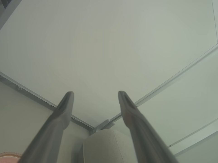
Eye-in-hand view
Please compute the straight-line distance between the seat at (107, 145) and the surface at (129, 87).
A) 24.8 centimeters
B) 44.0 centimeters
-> B
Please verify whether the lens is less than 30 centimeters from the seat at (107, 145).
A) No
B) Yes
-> A
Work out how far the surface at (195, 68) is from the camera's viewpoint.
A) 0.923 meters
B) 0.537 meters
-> A
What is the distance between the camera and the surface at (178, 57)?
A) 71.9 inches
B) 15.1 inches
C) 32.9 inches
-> C
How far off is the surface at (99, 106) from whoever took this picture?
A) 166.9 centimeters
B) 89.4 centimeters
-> B
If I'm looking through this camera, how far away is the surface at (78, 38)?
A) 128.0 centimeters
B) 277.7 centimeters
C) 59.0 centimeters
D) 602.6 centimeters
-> C
